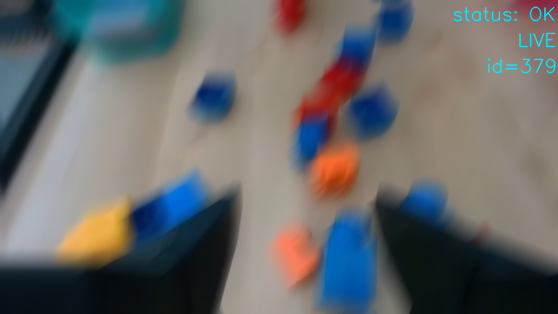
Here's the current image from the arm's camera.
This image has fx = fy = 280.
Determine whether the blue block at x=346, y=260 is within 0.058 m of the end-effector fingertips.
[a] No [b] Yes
[a]
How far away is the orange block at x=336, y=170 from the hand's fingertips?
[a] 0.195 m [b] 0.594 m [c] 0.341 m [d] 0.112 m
[d]
